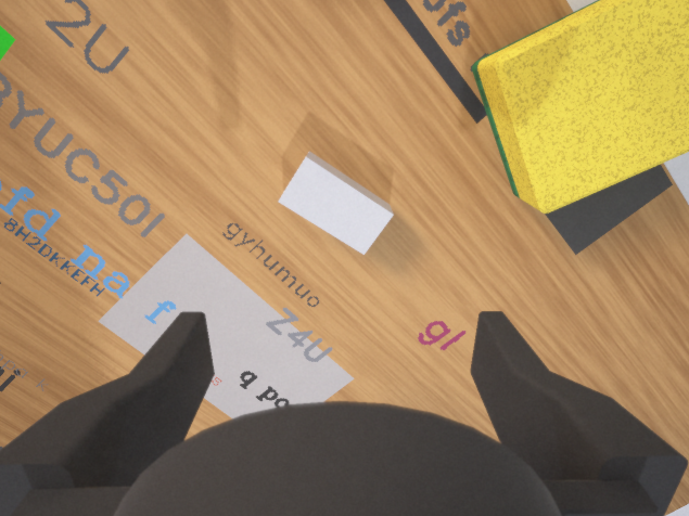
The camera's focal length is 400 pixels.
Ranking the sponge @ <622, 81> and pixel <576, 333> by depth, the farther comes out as pixel <576, 333>.
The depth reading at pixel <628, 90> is 12.9 cm.
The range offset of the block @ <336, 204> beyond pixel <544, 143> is 2.2 cm.
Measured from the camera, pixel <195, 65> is 15.2 cm away.
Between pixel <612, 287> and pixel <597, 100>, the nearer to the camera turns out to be pixel <597, 100>.
